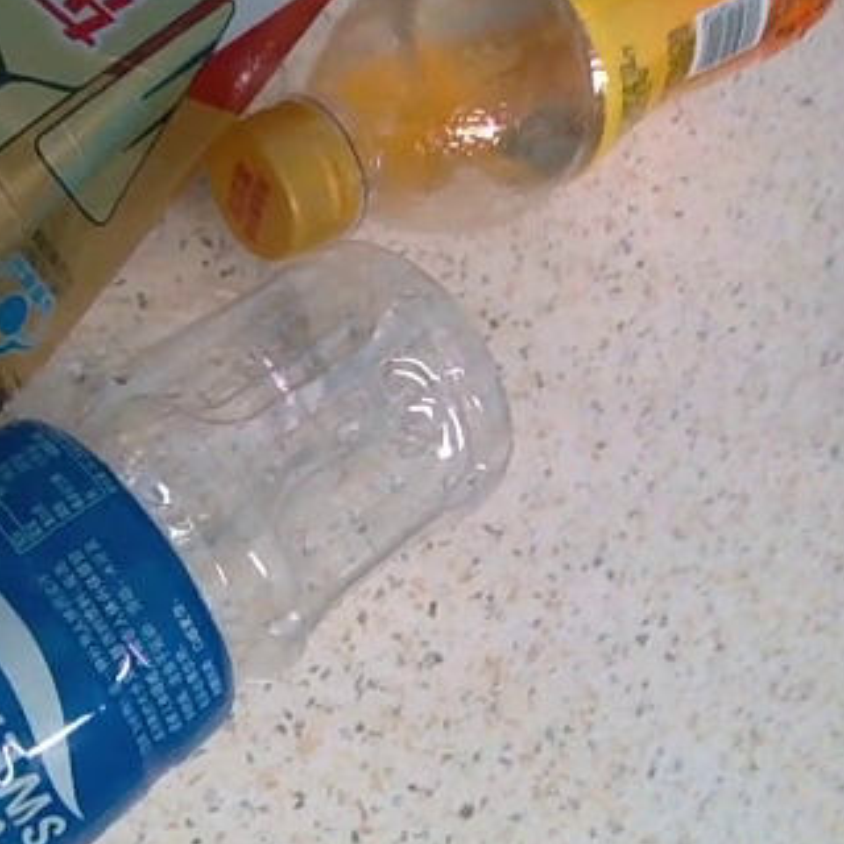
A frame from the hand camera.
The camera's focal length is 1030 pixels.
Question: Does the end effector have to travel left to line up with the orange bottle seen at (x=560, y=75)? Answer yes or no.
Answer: no

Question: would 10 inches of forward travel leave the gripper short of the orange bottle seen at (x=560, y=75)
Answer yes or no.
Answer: no

